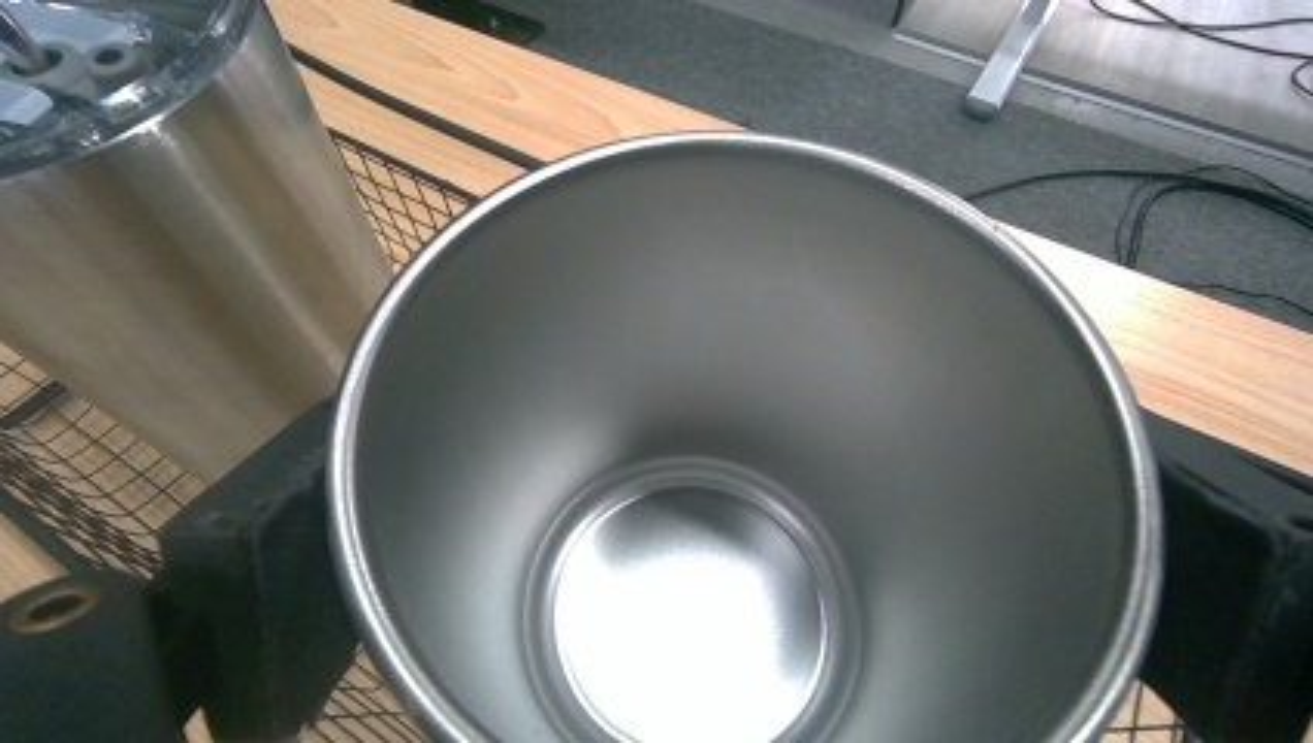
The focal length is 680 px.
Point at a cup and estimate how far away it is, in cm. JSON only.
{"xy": [729, 465], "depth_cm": 12.0}
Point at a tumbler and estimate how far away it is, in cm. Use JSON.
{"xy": [140, 233], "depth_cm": 12.8}
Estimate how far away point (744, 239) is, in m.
0.090
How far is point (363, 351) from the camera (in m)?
0.068
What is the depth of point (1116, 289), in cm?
31.0
